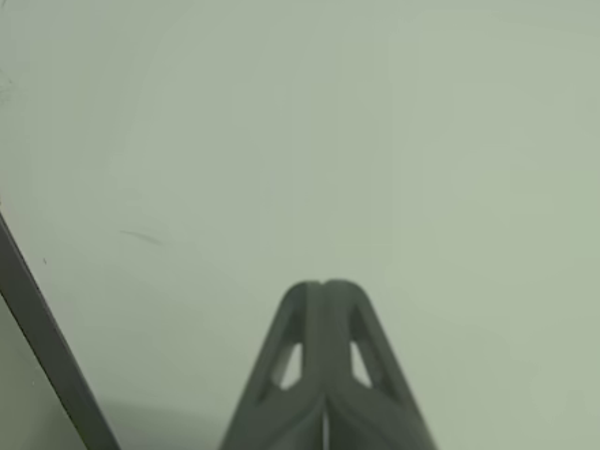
The distance between the lens and point 434,68 is 0.511 meters.
The distance between the lens and point 595,105 is 0.501 meters.
The distance between the lens and point 558,64 is 0.490 meters.
The distance between the lens and point 310,165 is 0.577 meters.
